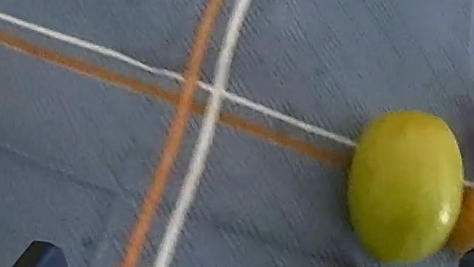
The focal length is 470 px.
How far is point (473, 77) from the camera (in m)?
0.191
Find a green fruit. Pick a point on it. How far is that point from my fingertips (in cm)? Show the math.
Where the fingertips would meet: at (256, 229), depth ≈ 13.1 cm
Green fruit: at (405, 175), depth ≈ 13.8 cm
Ahead = object depth − fingertip depth = 13.8 − 13.1 = 0.7 cm
Right of the fingertips ≈ 4.5 cm
Down from the fingertips ≈ -1.4 cm
Distance = √(ahead² + right² + down²) = √(0.7² + 4.5² + (-1.4)²) = 4.8 cm
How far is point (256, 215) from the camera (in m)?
0.154
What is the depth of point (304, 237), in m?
0.156
